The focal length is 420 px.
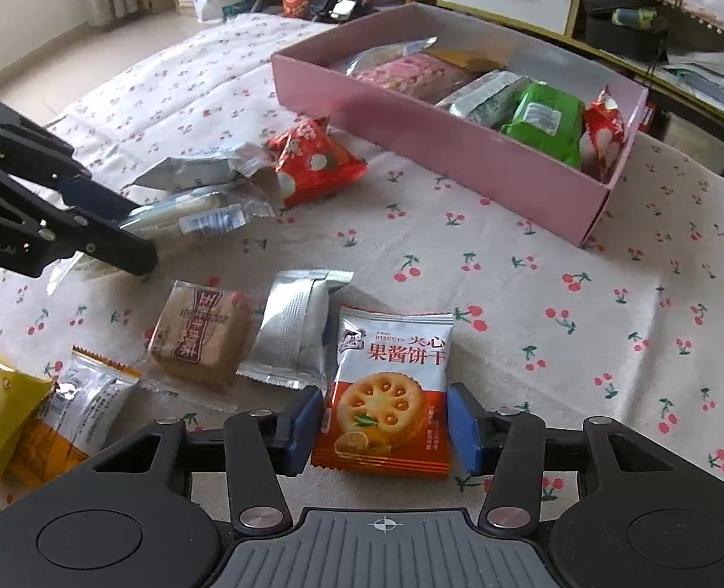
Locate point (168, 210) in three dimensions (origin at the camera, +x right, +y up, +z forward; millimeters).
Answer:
(-97, 41, 193)

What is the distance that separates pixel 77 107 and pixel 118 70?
1.369 m

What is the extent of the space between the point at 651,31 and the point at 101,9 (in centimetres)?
260.1

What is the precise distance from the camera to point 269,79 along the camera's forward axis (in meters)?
0.353

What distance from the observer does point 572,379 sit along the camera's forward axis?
0.173 m

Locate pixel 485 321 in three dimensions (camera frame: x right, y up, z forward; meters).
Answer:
(0.059, -0.013, 0.194)

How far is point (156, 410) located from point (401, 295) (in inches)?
5.01

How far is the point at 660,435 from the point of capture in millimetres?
152

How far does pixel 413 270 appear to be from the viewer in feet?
0.699

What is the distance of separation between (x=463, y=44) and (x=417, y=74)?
0.413 ft

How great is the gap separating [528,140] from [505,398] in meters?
0.145

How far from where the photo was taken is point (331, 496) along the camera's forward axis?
0.148 meters

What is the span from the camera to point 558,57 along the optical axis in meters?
0.311

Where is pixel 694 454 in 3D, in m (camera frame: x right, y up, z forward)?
(0.156, -0.077, 0.143)

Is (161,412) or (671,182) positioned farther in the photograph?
(671,182)

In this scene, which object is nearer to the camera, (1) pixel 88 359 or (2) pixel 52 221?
(2) pixel 52 221

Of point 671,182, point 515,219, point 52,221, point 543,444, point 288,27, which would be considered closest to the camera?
point 543,444

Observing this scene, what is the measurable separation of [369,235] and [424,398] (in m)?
0.115

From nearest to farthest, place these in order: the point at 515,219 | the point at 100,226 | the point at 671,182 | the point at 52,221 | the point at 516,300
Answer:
the point at 52,221 → the point at 100,226 → the point at 516,300 → the point at 515,219 → the point at 671,182

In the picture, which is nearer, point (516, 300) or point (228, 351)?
point (228, 351)

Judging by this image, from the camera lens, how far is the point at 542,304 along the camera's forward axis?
0.199 m

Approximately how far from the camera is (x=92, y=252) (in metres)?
0.157

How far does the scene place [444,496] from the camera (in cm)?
14.6
